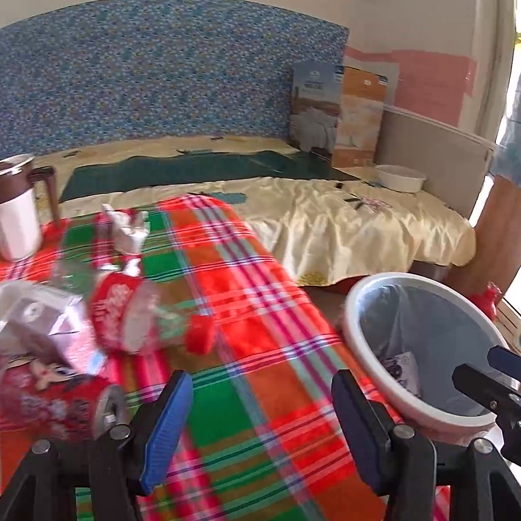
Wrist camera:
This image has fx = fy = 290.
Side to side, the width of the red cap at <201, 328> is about 0.02 metres.
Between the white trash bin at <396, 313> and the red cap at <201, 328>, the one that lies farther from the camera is the white trash bin.
